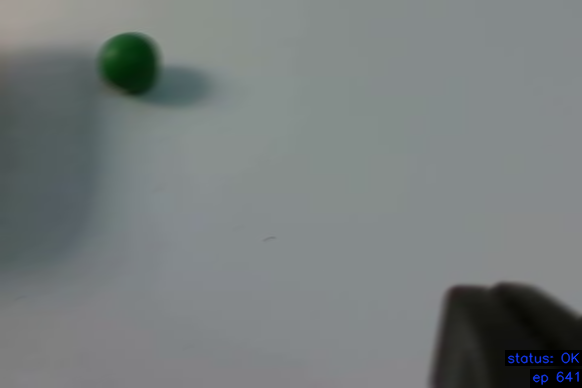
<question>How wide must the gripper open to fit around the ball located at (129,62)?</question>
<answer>approximately 44 mm</answer>
